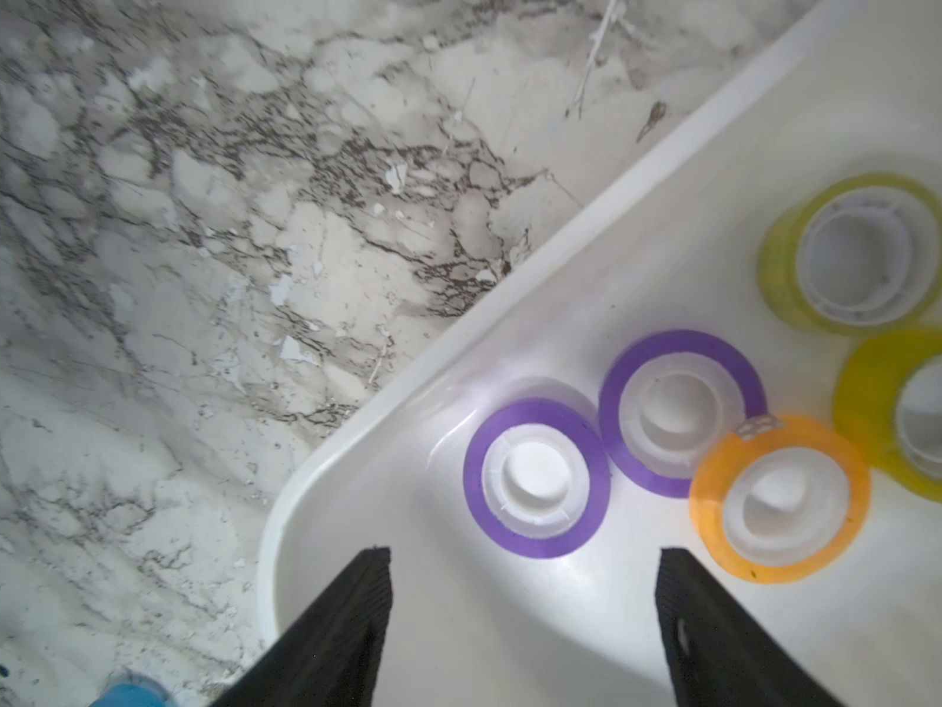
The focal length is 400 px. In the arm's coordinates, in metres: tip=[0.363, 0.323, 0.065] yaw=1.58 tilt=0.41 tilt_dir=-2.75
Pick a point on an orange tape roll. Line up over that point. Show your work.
Orange tape roll: at (782, 482)
Going straight down, the gripper lands at: (537, 484)
Gap right in the picture ≈ 0.081 m
Gap up in the picture ≈ 0.008 m
Picture right, in the arm's axes = (cos(yaw), sin(yaw)) = (cos(1.58), sin(1.58)) = (-0.009, 1.000)
Picture up, in the arm's axes = (-sin(yaw), cos(yaw)) = (-1.000, -0.009)
Move = gap right × picture right + gap up × picture up = 0.081 × (-0.009, 1.000) + 0.008 × (-1.000, -0.009) = (-0.009, 0.081) m
Goal = tip + move = (0.363, 0.323) + (-0.009, 0.081) = (0.354, 0.404) m
Distance to move = √((-0.009)² + 0.081²) = 0.081 m
Already lined up (within 0.02 m)? 0.081 ≥ 0.02, so no
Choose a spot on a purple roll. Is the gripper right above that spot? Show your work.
Purple roll: at (535, 410)
Going straight down, the gripper lands at: (537, 484)
Gap right in the picture ≈ -0.001 m
Gap up in the picture ≈ 0.027 m
Picture right, in the arm's axes = (cos(yaw), sin(yaw)) = (cos(1.58), sin(1.58)) = (-0.009, 1.000)
Picture up, in the arm's axes = (-sin(yaw), cos(yaw)) = (-1.000, -0.009)
Move = gap right × picture right + gap up × picture up = -0.001 × (-0.009, 1.000) + 0.027 × (-1.000, -0.009) = (-0.027, -0.001) m
Goal = tip + move = (0.363, 0.323) + (-0.027, -0.001) = (0.336, 0.322) m
Distance to move = √((-0.027)² + (-0.001)²) = 0.027 m
Lined up (within 0.02 m)? 0.027 ≥ 0.02, so no
